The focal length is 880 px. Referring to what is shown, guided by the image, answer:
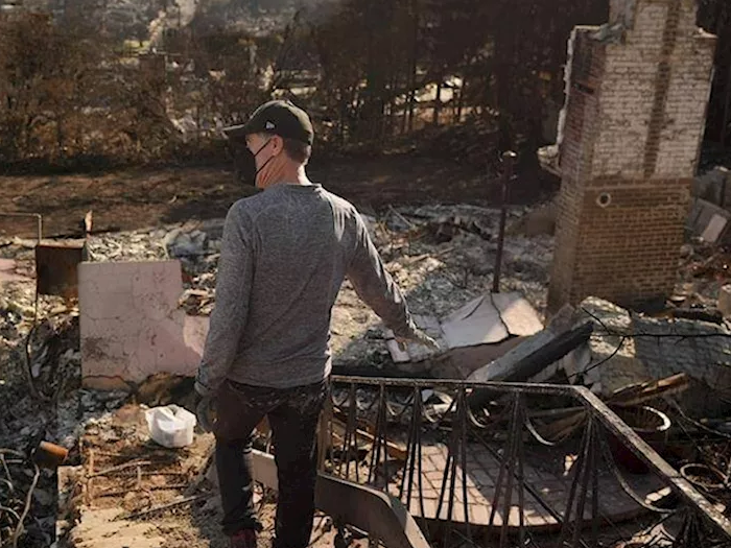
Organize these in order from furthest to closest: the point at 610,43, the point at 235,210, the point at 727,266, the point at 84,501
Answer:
1. the point at 727,266
2. the point at 610,43
3. the point at 84,501
4. the point at 235,210

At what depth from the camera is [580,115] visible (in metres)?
9.20

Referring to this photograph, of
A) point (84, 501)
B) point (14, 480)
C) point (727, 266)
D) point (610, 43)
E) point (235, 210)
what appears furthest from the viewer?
point (727, 266)

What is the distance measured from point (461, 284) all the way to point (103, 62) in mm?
13308

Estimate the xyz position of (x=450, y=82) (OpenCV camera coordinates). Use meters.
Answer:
(2.38, -5.43, 25.32)

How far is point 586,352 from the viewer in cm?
735

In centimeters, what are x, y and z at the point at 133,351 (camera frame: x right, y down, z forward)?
(-197, 66, 737)

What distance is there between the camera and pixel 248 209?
317cm

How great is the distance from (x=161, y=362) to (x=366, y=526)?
4037mm

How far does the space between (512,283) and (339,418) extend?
6457mm

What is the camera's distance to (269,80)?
21.2 m

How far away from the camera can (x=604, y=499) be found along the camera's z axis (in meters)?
6.01

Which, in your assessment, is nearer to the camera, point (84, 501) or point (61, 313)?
point (84, 501)

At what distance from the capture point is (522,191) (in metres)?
17.7

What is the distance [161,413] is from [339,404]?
4.75 feet

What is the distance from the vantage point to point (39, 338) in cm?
819

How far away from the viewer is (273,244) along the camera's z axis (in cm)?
320

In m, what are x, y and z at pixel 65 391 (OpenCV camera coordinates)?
(-2.60, 1.03, 7.48)

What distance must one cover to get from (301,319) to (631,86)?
21.4ft

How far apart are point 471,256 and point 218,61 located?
1052cm

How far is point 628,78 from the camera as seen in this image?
8841 mm

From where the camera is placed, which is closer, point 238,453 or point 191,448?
point 238,453

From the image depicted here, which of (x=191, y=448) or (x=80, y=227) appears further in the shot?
(x=80, y=227)
